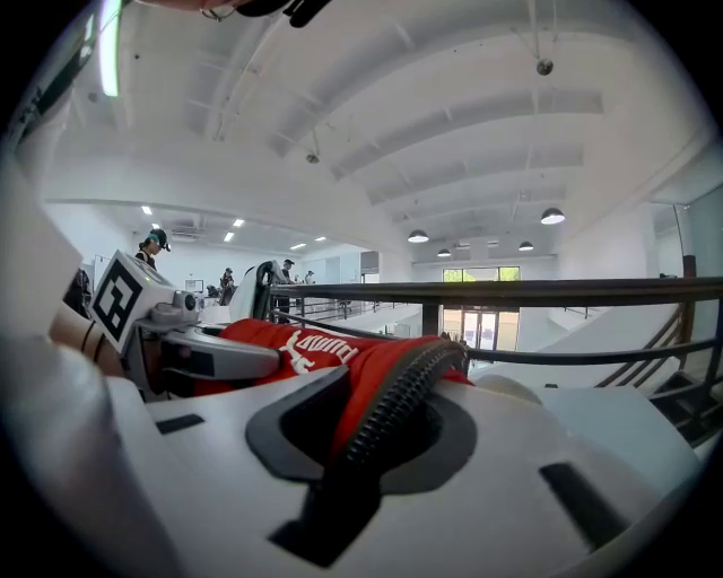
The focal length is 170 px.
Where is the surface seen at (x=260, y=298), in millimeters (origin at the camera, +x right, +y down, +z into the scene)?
(-583, 78, 871)

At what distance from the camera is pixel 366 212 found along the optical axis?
5077 millimetres

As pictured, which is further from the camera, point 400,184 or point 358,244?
point 358,244

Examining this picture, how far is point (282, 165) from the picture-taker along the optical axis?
2882 mm

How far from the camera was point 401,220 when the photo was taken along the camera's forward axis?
6.046m

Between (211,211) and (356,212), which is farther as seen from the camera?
(356,212)

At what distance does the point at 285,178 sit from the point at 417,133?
275.5 centimetres

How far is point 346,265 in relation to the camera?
6.686 m

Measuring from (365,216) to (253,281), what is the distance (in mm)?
4753

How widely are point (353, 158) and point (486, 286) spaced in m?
4.037

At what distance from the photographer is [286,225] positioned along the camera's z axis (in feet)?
10.924

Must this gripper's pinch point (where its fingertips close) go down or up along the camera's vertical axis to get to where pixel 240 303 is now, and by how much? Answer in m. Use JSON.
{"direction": "down", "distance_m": 0.057}

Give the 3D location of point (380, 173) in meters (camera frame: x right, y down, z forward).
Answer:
(0.402, -2.791, 3.810)

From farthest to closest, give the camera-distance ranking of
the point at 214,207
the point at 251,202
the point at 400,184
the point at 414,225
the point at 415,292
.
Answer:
the point at 414,225
the point at 400,184
the point at 251,202
the point at 214,207
the point at 415,292

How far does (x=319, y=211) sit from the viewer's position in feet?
12.835

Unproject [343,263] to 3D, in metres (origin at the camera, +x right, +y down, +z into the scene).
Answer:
(-0.800, -0.846, 6.736)

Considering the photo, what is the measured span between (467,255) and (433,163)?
4.184 metres

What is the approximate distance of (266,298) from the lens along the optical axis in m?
0.831

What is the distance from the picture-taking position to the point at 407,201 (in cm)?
484.0

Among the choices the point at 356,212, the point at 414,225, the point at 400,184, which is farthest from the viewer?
the point at 414,225

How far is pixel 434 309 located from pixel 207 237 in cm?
835.1

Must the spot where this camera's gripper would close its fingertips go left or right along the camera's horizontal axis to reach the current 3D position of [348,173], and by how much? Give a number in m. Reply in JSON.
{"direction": "left", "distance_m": 0.359}

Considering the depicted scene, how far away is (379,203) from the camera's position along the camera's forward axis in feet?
16.584

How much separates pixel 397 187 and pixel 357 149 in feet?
5.671

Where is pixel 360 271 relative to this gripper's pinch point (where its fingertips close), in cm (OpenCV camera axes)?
(-11.1, -56.0, 637.0)

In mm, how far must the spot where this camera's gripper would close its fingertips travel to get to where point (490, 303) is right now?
544

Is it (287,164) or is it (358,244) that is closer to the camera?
(287,164)
